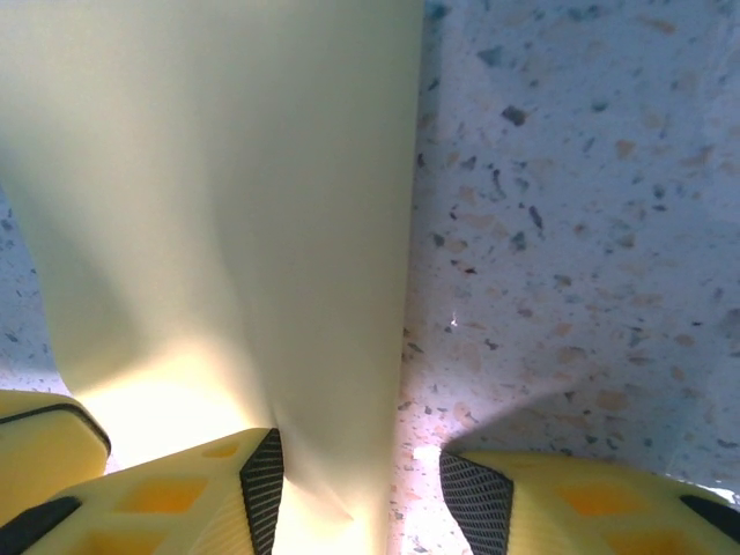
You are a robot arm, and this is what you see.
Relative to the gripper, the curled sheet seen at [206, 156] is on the left.
